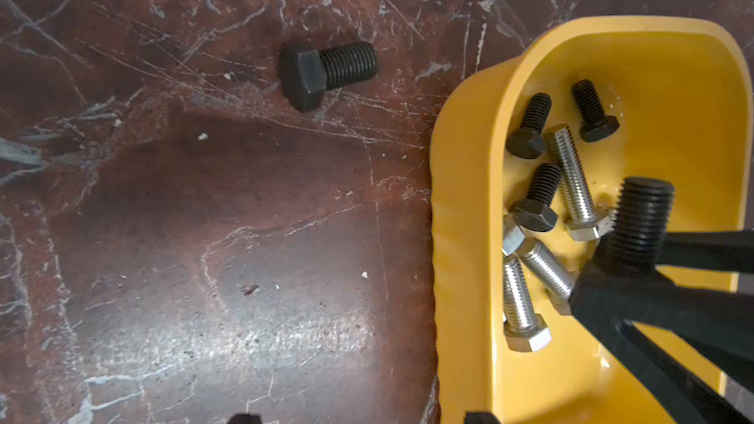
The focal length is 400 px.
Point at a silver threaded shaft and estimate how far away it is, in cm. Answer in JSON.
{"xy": [559, 140], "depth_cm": 22.2}
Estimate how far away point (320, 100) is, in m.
0.16
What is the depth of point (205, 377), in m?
0.18
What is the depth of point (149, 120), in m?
0.16
